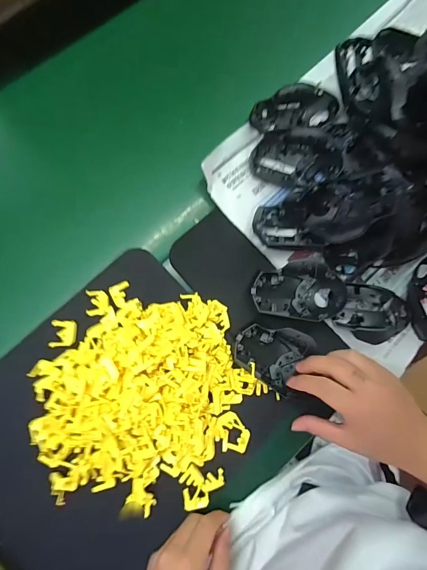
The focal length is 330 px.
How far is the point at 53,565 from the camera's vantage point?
0.44 m

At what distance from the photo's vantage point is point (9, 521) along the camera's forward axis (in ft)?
1.38

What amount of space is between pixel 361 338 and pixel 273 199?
21.8 centimetres

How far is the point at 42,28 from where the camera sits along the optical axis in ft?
1.77

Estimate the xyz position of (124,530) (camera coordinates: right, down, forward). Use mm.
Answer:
(-132, 364, 499)

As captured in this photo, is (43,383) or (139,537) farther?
(139,537)

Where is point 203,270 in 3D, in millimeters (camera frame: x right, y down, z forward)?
(-14, -21, 480)

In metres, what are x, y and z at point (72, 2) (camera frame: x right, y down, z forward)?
(-0.231, -0.464, 0.541)

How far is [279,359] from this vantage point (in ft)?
1.39

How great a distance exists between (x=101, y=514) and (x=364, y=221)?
54.6cm

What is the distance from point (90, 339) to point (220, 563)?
0.28m

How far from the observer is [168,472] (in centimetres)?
39.7

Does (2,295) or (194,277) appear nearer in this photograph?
(194,277)

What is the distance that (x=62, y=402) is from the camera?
38.5 cm

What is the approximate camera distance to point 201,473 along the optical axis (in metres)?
0.40

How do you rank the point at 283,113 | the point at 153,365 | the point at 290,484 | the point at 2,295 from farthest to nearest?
the point at 2,295
the point at 283,113
the point at 290,484
the point at 153,365

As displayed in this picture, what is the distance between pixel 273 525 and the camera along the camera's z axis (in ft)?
1.28

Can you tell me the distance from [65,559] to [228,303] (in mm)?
407

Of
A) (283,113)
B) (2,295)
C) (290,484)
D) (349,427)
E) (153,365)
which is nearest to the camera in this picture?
(349,427)

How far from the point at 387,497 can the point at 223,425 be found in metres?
0.21

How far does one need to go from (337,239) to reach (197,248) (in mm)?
188

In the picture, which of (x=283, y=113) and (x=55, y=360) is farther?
(x=283, y=113)

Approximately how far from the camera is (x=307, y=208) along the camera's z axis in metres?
0.42
